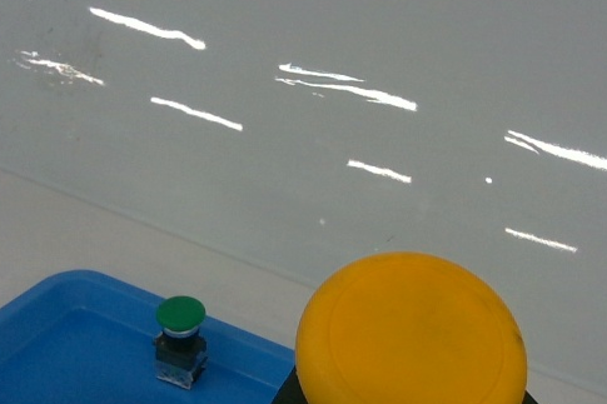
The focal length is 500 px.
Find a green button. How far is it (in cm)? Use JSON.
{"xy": [182, 313], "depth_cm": 39.2}
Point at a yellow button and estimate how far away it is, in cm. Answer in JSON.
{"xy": [412, 369], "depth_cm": 7.1}
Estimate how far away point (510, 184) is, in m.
0.529
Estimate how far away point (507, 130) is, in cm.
52.1
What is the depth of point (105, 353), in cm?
43.8
